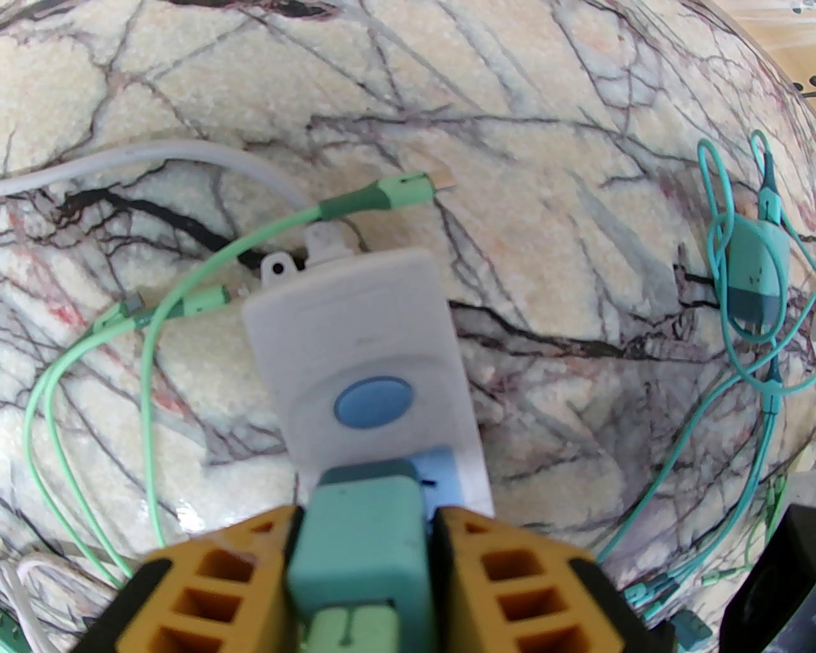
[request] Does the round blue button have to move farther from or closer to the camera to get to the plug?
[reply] closer
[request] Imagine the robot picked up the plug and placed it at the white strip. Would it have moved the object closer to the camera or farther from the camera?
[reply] farther
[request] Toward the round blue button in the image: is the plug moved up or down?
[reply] up
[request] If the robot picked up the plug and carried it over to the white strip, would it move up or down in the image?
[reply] up
